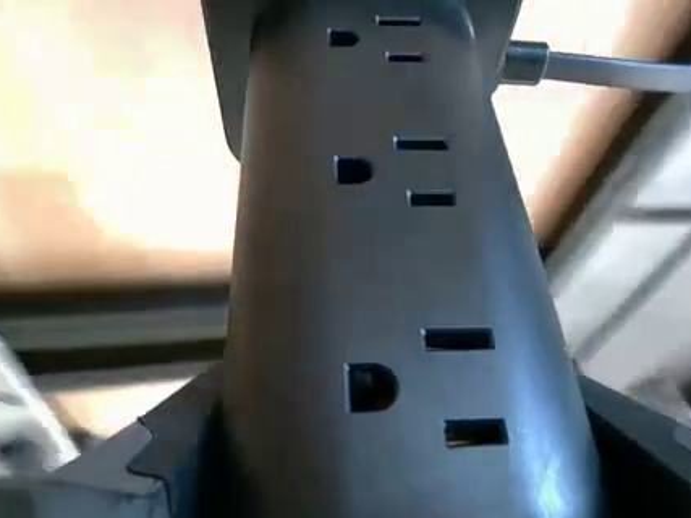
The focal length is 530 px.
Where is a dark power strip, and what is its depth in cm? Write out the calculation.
Position in the image: (392, 193)
Endpoints: (232, 291), (547, 291)
Span in the image = 547 - 232 = 315 px
Physical span ≈ 5.0 cm
Depth = focal length · physical span / span in the image = 530 · 5.0 / 315 = 8.4 cm
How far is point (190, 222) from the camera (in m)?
0.237
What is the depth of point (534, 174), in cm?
25.8
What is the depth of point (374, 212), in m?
0.083
